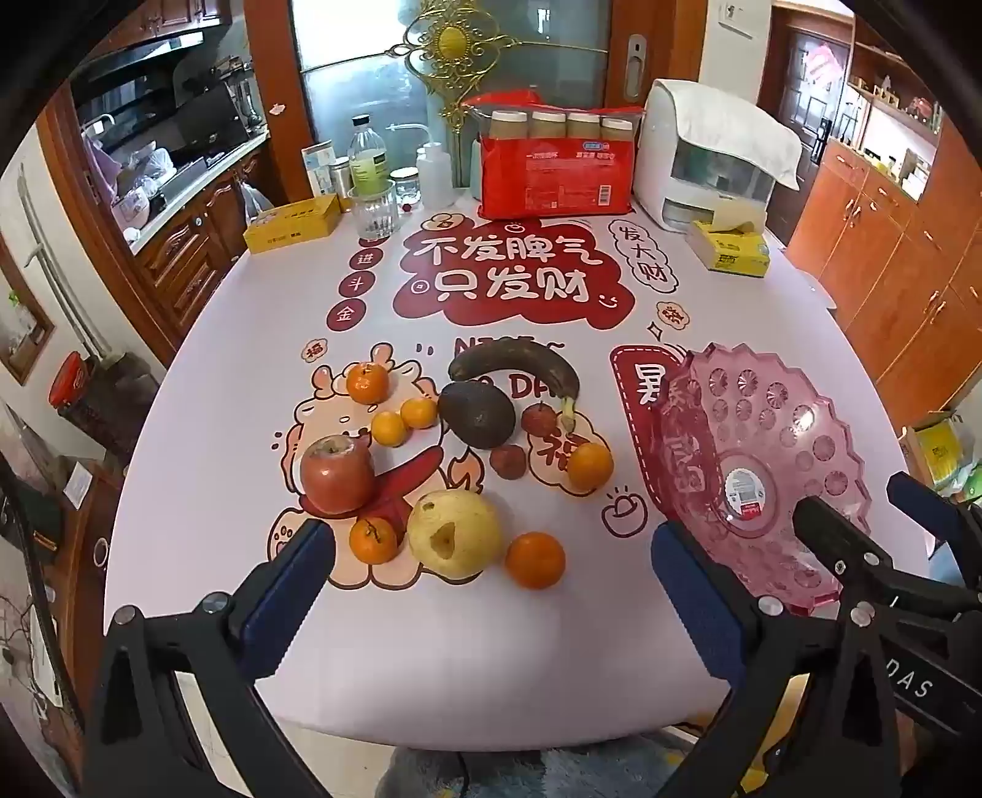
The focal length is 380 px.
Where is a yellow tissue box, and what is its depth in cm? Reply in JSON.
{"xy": [726, 245], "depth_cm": 48.6}
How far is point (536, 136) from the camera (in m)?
0.473
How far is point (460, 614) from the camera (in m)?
0.269
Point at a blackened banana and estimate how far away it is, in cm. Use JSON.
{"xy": [515, 364], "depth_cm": 38.5}
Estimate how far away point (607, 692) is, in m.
0.228
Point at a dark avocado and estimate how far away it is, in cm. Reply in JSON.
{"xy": [475, 413], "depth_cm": 31.8}
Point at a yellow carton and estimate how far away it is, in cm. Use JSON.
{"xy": [293, 223], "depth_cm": 55.7}
